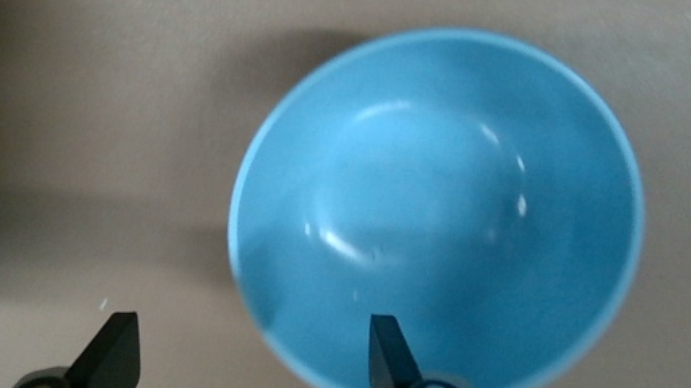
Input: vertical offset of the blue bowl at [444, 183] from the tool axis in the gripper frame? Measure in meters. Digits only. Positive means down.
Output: -0.047
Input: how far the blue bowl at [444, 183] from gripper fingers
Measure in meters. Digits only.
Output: 0.109
